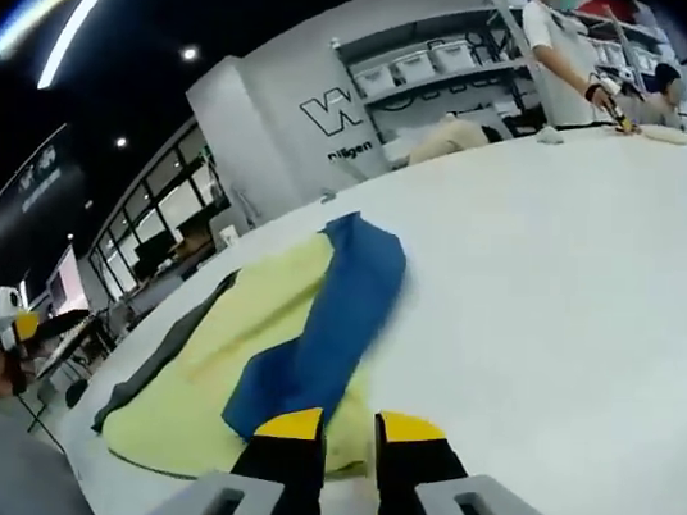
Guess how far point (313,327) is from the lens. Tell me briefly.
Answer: The range from the camera to point (313,327) is 7.6 in.
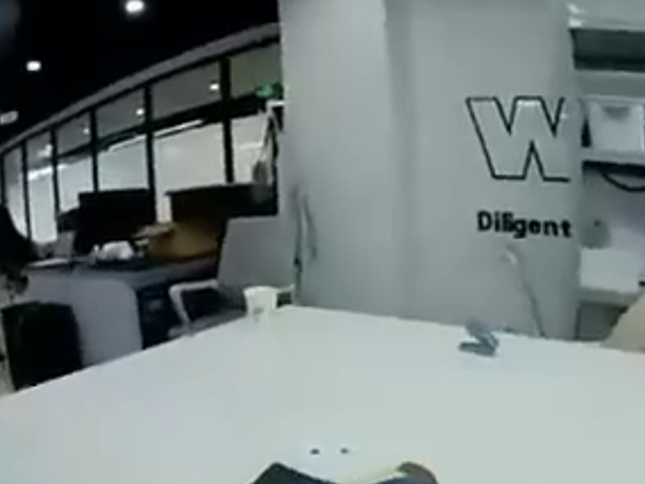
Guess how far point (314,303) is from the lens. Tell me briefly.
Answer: The range from the camera to point (314,303) is 111.7 in.
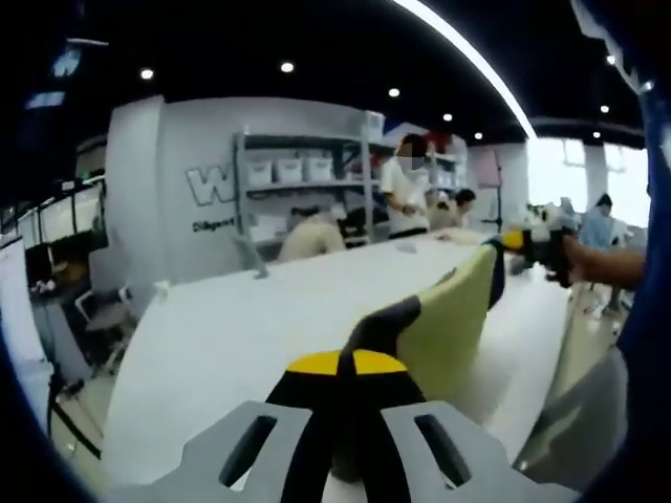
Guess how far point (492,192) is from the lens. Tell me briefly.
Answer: The range from the camera to point (492,192) is 72.4 in.
